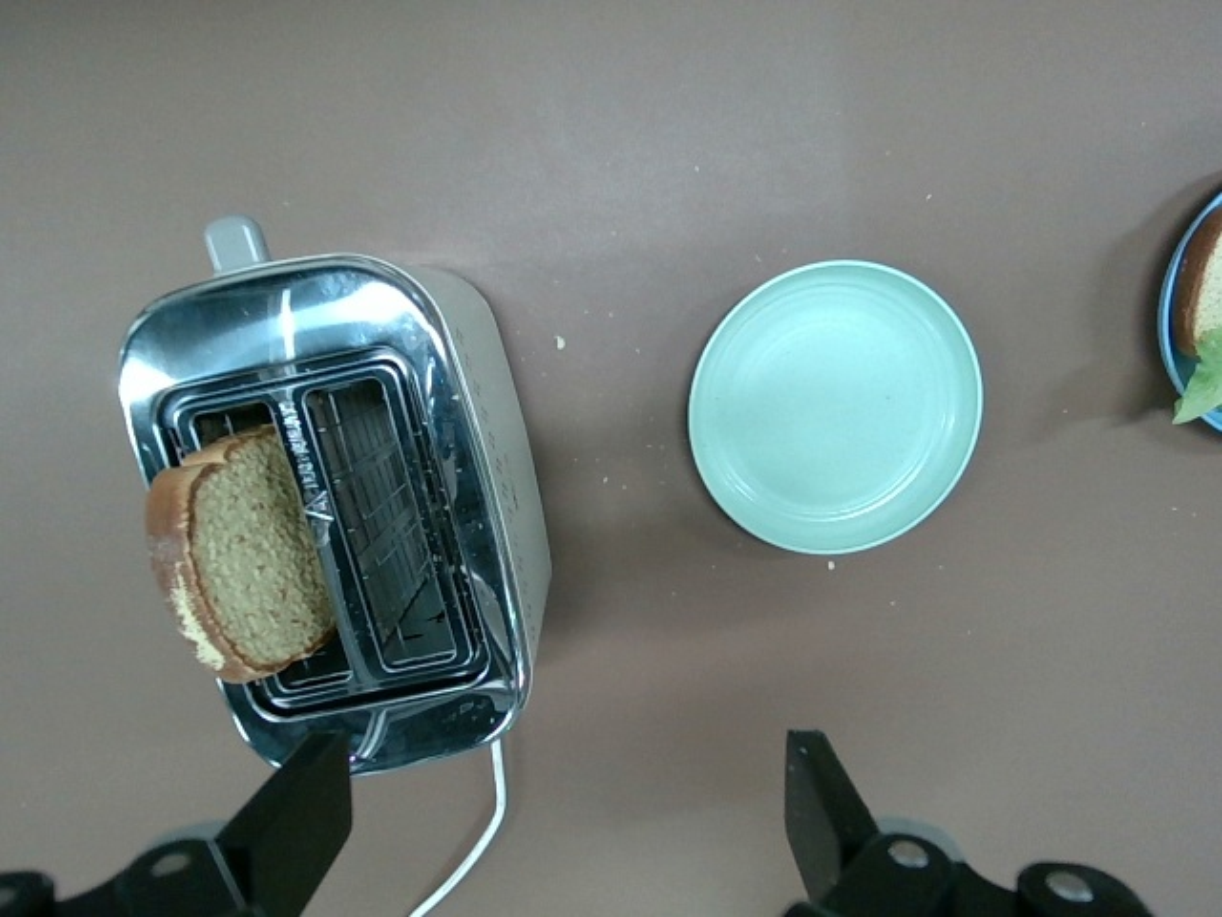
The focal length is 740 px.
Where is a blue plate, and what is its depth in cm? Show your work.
Location: (837, 402)
Edges: (690, 407), (982, 407)
Size in the image = 982 − 690 = 292 px
Physical size ≈ 19.8 cm
Depth = focal length × physical size / size in the image = 740 × 19.8 / 292 = 50.2 cm
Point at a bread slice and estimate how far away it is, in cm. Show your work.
Location: (231, 545)
Edges: (200, 449), (270, 673)
Size in the image = √((270 − 200)² + (673 − 449)²) = 235 px
Physical size ≈ 10.2 cm
Depth = focal length × physical size / size in the image = 740 × 10.2 / 235 = 32.1 cm
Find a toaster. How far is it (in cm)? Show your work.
Location: (375, 363)
Edges: (279, 261), (419, 761)
Size in the image = √((419 − 279)² + (761 − 261)²) = 519 px
Physical size ≈ 24.4 cm
Depth = focal length × physical size / size in the image = 740 × 24.4 / 519 = 34.8 cm
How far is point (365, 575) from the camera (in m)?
0.354
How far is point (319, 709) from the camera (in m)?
0.357
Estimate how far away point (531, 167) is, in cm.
47.9
